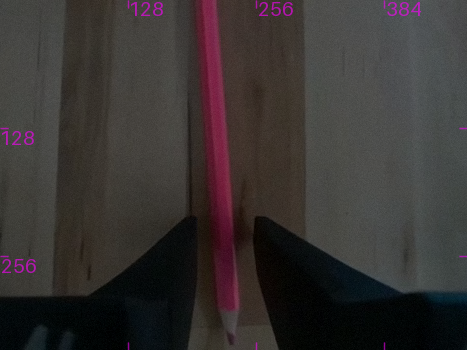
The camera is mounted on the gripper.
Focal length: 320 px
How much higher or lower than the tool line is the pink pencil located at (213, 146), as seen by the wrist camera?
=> 1.1 inches up.
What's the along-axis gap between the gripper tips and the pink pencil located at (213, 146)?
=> 0.3 inches.
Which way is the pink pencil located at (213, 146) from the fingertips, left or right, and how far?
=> 0.2 inches left.
